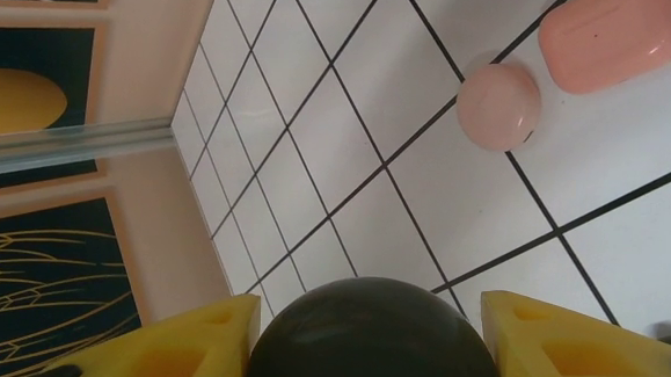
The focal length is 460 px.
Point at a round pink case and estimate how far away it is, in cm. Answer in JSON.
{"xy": [498, 106], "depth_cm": 25.1}
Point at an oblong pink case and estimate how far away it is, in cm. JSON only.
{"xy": [612, 29], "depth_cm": 19.9}
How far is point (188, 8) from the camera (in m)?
0.583
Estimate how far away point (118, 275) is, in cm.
65.1
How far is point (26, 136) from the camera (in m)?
0.655
